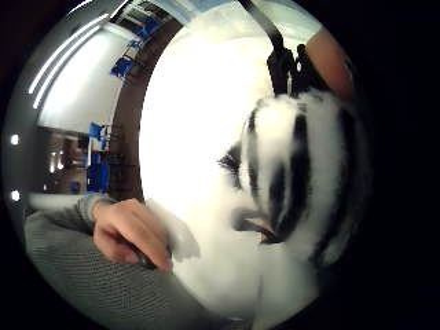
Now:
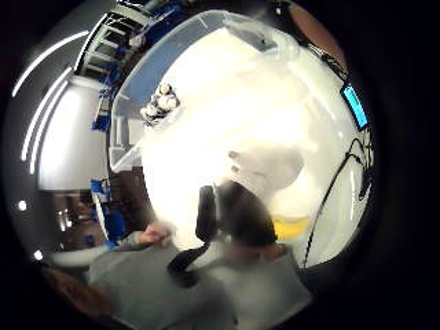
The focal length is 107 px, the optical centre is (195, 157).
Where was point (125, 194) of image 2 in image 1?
[122, 148]
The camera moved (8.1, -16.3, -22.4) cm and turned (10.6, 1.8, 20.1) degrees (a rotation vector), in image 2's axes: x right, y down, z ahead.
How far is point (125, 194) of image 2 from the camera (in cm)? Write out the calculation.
In image 1: (122, 148)
Lens distortion: too large to triangulate
Depth: about 210.7 cm
